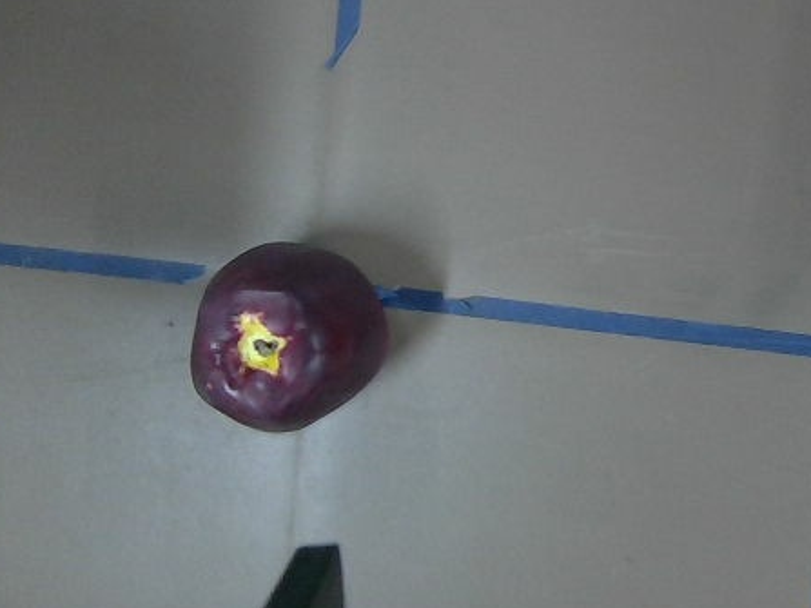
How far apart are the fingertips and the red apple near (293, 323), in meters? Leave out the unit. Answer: 0.190
